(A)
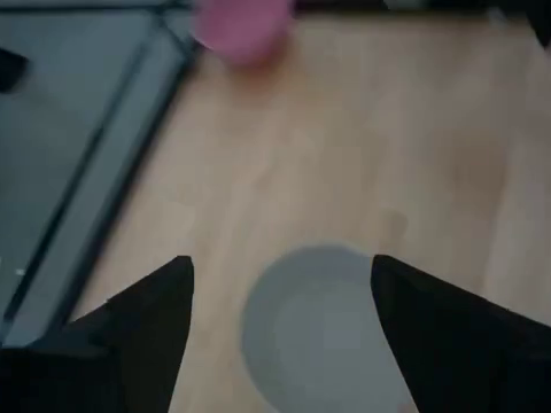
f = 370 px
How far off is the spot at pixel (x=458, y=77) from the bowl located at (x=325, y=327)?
35.6 cm
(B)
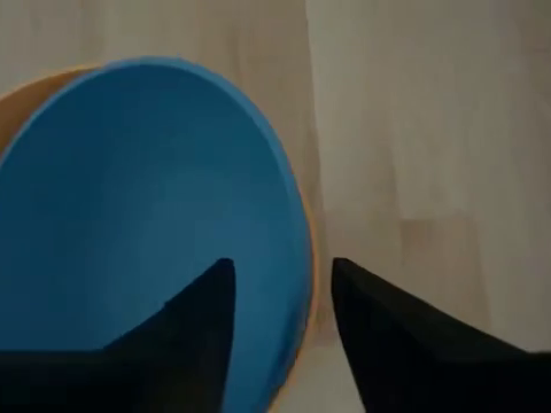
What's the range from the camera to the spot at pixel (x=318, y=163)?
22.5 cm
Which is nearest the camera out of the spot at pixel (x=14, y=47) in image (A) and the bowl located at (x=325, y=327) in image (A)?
the bowl located at (x=325, y=327) in image (A)
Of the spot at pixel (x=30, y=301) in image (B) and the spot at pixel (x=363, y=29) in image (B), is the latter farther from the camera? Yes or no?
yes
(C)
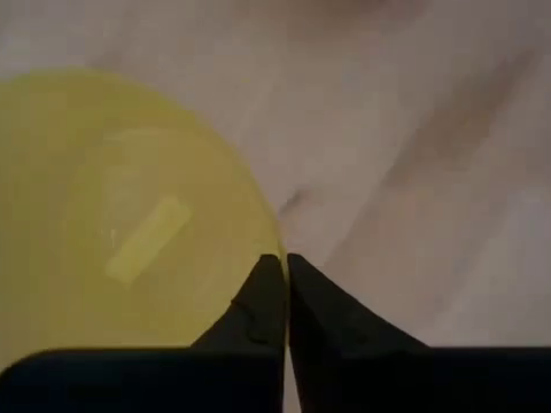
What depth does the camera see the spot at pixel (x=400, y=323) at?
25.0 cm
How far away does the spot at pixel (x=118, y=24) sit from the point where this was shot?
20.6 cm
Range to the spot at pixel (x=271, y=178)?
22.8 cm
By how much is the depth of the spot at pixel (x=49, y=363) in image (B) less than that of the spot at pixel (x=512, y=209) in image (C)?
24.1 cm
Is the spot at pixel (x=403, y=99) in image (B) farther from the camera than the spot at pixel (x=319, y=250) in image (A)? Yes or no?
no
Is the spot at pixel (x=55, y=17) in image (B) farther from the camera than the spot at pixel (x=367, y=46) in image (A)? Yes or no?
no
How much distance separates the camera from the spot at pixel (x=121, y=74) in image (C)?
20.6 cm
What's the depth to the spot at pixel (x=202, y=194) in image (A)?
52.6 cm
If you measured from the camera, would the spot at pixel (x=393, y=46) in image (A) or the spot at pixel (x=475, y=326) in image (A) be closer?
the spot at pixel (x=475, y=326) in image (A)
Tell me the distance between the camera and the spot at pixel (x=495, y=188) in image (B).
22.5 cm
